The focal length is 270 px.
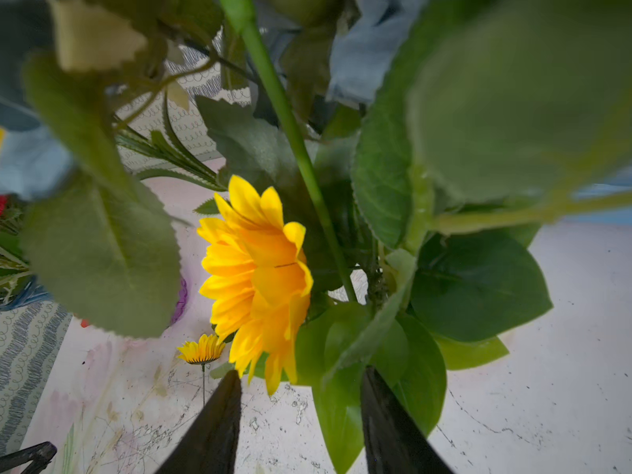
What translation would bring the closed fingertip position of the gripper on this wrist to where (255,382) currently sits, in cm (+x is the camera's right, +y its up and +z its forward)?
(-7.8, -13.8, 26.8)

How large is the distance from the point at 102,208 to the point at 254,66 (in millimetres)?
58

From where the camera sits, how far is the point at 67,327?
612 mm

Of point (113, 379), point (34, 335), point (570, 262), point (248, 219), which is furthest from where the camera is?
point (34, 335)

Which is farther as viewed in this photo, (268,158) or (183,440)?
(268,158)

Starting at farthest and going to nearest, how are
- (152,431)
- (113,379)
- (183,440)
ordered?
(113,379) > (152,431) > (183,440)

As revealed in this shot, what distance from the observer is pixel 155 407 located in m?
0.408

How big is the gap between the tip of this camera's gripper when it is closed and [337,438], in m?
0.049

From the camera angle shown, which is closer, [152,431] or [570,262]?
[570,262]

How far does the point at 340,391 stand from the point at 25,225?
122mm

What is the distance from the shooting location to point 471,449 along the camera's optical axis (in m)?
0.267

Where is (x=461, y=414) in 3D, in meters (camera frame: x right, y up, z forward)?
(0.143, -0.164, 0.279)

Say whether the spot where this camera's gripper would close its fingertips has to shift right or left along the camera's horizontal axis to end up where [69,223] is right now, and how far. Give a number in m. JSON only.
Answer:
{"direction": "left", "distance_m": 0.061}

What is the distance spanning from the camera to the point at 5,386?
51.1cm

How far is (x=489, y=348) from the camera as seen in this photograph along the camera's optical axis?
12.7 centimetres

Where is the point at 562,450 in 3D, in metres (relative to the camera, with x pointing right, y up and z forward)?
(0.210, -0.171, 0.248)

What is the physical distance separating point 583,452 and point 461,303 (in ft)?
0.848

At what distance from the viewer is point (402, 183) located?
0.065 meters

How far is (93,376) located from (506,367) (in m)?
0.662

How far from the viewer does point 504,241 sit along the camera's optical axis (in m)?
0.109

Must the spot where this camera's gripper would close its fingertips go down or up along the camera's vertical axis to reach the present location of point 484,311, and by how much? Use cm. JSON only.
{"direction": "up", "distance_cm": 2.2}

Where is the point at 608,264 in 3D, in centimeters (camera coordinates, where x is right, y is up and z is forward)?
(28.3, -2.5, 28.1)

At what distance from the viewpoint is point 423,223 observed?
0.222ft

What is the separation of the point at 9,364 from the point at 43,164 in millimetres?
784

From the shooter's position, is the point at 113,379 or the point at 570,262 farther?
the point at 113,379

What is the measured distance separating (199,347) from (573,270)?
44.7cm

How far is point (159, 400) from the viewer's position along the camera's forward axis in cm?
41.0
